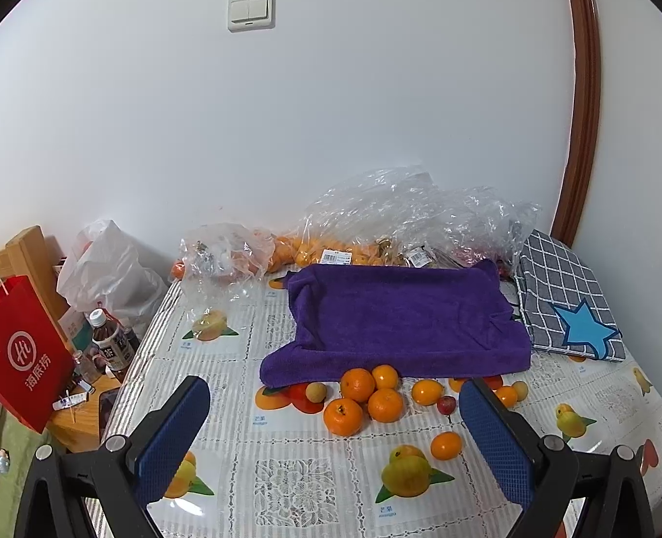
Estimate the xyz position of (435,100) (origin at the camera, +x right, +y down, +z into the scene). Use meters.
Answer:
(0.209, -0.348, 0.514)

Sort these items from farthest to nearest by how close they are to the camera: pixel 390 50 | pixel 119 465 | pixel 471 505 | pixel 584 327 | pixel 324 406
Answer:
pixel 390 50 → pixel 584 327 → pixel 324 406 → pixel 471 505 → pixel 119 465

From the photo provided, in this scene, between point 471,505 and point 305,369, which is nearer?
point 471,505

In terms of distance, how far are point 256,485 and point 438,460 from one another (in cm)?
19.1

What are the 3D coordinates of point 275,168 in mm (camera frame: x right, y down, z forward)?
(-112, -204, 575)

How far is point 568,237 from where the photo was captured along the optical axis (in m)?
0.618

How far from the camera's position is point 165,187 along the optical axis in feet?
1.884

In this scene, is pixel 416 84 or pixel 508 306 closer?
pixel 508 306

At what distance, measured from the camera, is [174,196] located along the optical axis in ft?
1.920

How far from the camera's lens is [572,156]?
53.3 cm

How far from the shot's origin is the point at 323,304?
1.569 feet

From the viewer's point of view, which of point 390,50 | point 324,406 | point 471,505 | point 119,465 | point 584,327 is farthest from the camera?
point 390,50

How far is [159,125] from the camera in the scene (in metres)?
0.513

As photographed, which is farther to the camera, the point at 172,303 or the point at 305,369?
the point at 172,303

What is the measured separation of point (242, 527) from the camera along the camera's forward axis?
0.191 metres

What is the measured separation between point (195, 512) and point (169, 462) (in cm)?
23.4

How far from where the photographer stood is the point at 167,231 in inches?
24.56

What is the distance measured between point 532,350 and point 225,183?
25.50 inches

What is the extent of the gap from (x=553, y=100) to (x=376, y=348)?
694 millimetres

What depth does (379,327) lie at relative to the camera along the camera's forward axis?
43.3 cm

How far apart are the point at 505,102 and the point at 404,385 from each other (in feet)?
2.001

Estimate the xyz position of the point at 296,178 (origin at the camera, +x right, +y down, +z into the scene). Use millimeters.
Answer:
(-69, -182, 585)

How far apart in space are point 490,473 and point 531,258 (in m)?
0.439
